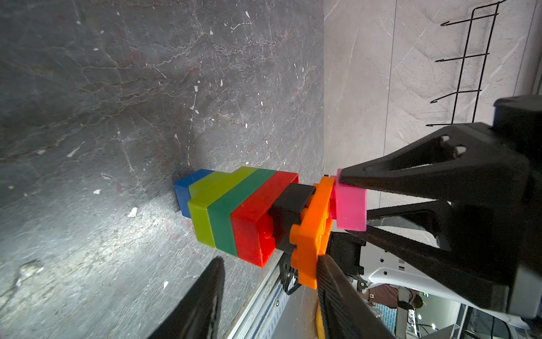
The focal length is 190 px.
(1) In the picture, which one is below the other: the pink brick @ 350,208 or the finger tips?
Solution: In the picture, the finger tips are below the pink brick @ 350,208.
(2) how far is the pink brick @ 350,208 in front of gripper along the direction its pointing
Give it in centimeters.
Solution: Along the tool axis, the pink brick @ 350,208 sits beyond the tool tip by 3.7 centimeters.
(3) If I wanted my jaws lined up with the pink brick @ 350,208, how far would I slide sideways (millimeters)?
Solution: The side offset from the fingertips to the pink brick @ 350,208 works out to 53 millimeters right.
